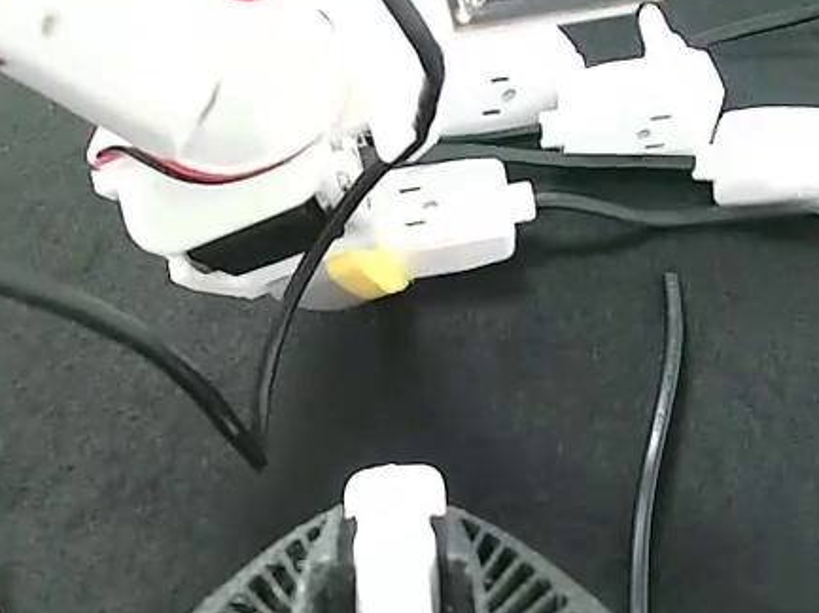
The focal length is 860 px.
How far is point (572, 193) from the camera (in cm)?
28.2
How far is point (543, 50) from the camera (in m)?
0.274
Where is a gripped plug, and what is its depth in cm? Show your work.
Location: (394, 560)
Opposite edges: (355, 570), (438, 562)
Apparent size = √((438 - 355)² + (570 - 562)²) = 83 px
Actual size ≈ 1.2 cm
Depth = focal length × actual size / apparent size = 860 × 1.2 / 83 = 12.4 cm
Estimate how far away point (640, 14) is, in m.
0.309
